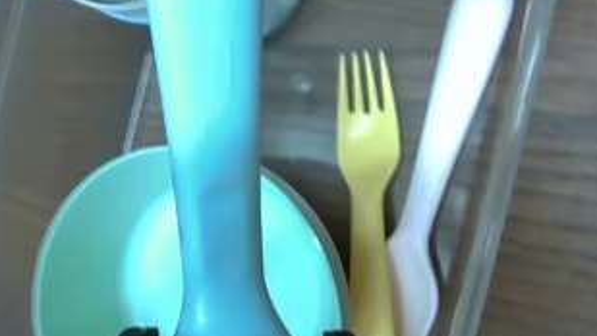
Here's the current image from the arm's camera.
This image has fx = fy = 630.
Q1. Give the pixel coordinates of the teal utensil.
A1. (199, 84)

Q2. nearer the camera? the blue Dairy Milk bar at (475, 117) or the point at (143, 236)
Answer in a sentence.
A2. I can't find the blue Dairy Milk bar in this picture.

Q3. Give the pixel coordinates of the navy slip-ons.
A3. I'd need a view that shows the navy slip-ons, and this one doesn't.

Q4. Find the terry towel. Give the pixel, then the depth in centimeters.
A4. This photo doesn't show any terry towel.

